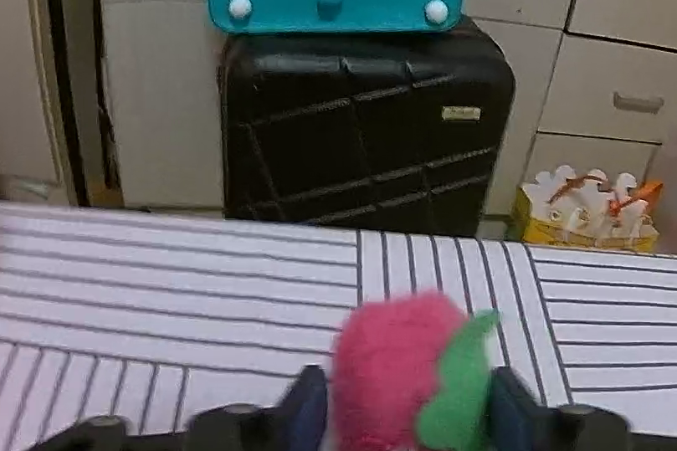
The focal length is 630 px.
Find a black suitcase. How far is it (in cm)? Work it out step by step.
Pixel: (361, 132)
Endpoints: (223, 128), (505, 128)
Size in pixels = 505 - 223 = 282 px
Physical size ≈ 34.0 cm
Distance from the camera = focal length × physical size / size in pixels = 630 × 34.0 / 282 = 76.0 cm
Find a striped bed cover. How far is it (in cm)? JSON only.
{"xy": [156, 320], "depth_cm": 19.7}
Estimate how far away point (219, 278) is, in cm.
21.7
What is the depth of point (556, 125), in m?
1.033
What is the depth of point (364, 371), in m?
0.139
